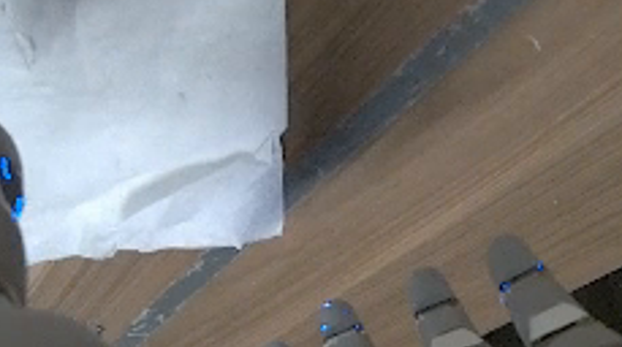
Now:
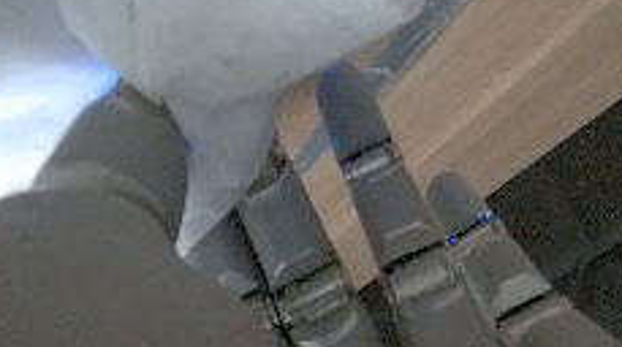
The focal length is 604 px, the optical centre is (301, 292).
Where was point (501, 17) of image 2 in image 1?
[426, 149]
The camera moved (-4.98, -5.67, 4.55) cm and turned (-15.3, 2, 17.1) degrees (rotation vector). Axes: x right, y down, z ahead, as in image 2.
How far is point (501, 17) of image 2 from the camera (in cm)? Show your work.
Same point in image 1: (426, 149)
Lens distortion: small, but non-square pixels can throw off triangulation
Estimated depth ≈ 20.3 cm
